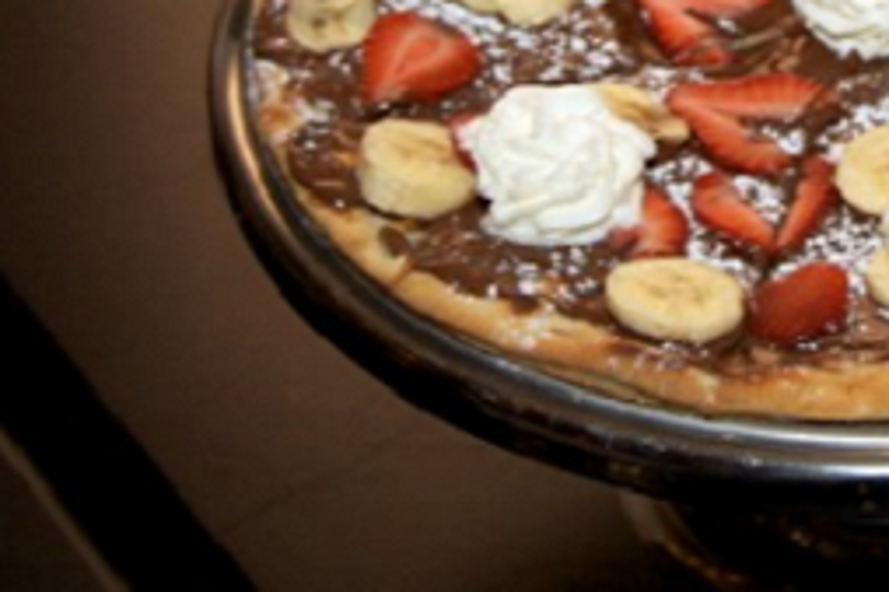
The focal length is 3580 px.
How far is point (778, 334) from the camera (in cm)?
86.2
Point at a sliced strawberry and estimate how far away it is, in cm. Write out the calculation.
Location: (750, 96)
Opposite edges: (666, 96), (824, 92)
Size in pixels = √((824 - 666)² + (96 - 92)²) = 158 px
Actual size ≈ 4.1 cm
Distance from the camera = focal length · actual size / size in pixels = 3580 · 4.1 / 158 = 92.9 cm
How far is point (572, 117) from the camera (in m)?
0.897
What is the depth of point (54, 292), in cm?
103.4
